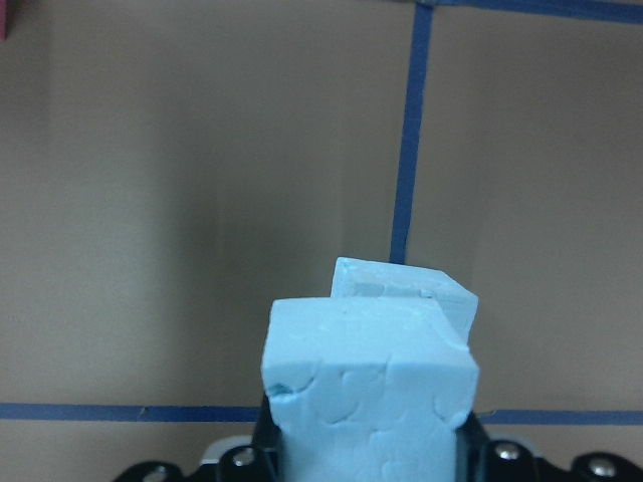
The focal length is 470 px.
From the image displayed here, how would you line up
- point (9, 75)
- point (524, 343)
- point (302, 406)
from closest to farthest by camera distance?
point (302, 406), point (9, 75), point (524, 343)

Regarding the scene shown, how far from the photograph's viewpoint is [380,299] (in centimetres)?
17.6

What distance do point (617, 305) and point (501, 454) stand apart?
21.7 cm

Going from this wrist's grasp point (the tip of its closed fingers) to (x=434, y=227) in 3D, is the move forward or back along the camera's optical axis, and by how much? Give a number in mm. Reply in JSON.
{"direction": "forward", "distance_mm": 103}

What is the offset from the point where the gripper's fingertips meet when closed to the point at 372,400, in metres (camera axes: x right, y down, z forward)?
(0.001, -0.013, -0.027)

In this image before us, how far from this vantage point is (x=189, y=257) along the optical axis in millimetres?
256

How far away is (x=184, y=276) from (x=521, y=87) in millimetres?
212

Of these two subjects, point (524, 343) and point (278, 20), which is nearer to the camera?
point (278, 20)

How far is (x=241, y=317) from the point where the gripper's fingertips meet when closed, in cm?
12.0

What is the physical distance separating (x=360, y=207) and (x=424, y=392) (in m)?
0.141

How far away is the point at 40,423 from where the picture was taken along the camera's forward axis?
26.5 centimetres

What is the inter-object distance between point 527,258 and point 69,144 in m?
0.259

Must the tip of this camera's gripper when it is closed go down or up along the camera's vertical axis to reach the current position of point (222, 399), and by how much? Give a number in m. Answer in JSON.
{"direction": "down", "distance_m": 0.033}

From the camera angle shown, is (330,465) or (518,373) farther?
(518,373)

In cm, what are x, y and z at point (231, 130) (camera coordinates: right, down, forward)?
(-4.9, -6.0, 24.7)

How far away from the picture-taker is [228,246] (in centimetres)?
25.7

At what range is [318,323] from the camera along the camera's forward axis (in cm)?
15.5

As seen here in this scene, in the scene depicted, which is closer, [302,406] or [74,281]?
[302,406]

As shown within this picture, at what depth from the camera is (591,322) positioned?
0.919 feet

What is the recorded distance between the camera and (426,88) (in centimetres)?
25.1

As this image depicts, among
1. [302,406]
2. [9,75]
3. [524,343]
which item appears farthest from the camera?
[524,343]

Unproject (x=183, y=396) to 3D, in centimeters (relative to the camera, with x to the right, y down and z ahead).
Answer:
(-8.1, 8.8, 26.9)

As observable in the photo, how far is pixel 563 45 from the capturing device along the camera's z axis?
25.2cm

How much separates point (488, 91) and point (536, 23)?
43mm

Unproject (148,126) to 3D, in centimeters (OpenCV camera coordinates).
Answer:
(-9.2, -6.1, 24.4)

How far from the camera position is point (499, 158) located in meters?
0.259

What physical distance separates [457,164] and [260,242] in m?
0.117
